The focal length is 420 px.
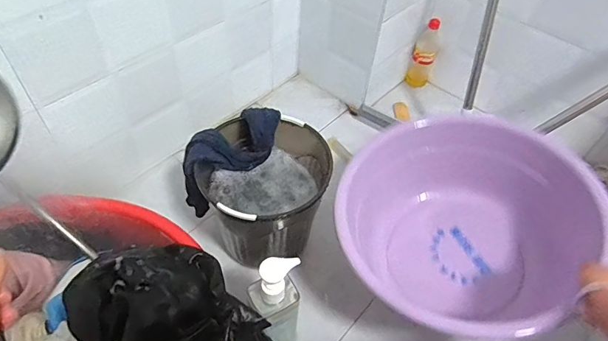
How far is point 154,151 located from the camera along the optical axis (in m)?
1.001

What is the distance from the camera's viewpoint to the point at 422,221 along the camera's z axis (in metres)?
0.840

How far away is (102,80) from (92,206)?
0.262 meters

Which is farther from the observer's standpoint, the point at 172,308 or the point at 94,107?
the point at 94,107

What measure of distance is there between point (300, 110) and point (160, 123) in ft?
1.427

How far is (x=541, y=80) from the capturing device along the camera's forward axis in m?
1.120

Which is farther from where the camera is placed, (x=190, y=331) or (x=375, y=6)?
(x=375, y=6)

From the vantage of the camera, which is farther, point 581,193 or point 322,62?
point 322,62

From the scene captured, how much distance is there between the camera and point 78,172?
86.1 cm

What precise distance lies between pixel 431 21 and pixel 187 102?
722 mm

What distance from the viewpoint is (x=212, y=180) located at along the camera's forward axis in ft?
2.718

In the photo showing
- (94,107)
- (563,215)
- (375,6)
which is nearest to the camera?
(563,215)

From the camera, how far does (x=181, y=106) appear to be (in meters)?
1.015

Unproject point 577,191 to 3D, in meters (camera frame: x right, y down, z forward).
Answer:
(0.442, 0.035, 0.674)

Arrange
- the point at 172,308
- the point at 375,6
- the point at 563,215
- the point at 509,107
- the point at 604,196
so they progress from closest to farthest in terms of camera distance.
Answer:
1. the point at 172,308
2. the point at 604,196
3. the point at 563,215
4. the point at 375,6
5. the point at 509,107

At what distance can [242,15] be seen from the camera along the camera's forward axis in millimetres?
1033

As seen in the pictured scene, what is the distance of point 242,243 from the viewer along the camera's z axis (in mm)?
801

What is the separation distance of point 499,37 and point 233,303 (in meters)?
0.990

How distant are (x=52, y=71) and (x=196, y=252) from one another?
1.352 ft

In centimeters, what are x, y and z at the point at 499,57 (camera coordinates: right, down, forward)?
(55.1, -31.8, 117.1)

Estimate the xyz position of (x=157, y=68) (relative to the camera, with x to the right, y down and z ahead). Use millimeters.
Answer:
(-317, -222, 904)

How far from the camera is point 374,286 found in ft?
2.002

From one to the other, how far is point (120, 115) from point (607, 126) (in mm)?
1154
